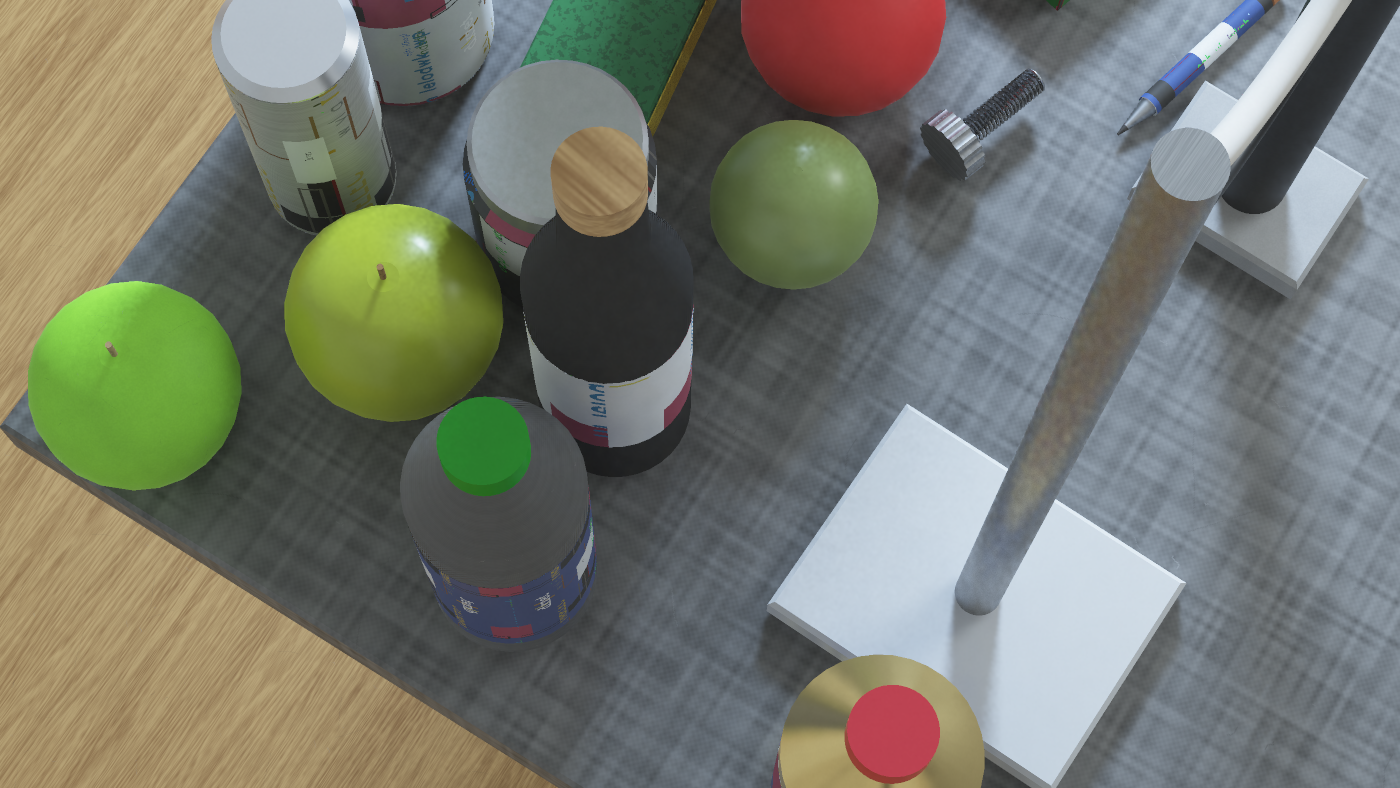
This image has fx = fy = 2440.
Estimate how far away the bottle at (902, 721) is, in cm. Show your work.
Actual size ≈ 6.4 cm
Opposite edges: (786, 721), (976, 721)
Size in the image = 976 - 786 = 190 px
Distance from the camera = focal length × actual size / size in the image = 2440 × 6.4 / 190 = 82.2 cm
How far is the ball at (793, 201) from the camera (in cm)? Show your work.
Actual size ≈ 6.5 cm
Opposite edges: (785, 288), (802, 121)
Size in the image = √((802 - 785)² + (288 - 121)²) = 168 px
Distance from the camera = focal length × actual size / size in the image = 2440 × 6.5 / 168 = 94.4 cm
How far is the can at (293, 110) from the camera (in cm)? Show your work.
Actual size ≈ 5.1 cm
Opposite edges: (241, 125), (375, 89)
Size in the image = √((375 - 241)² + (125 - 89)²) = 139 px
Distance from the camera = focal length × actual size / size in the image = 2440 × 5.1 / 139 = 89.5 cm
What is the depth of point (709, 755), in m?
0.93
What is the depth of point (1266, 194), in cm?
96.5
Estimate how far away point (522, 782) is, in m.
1.70
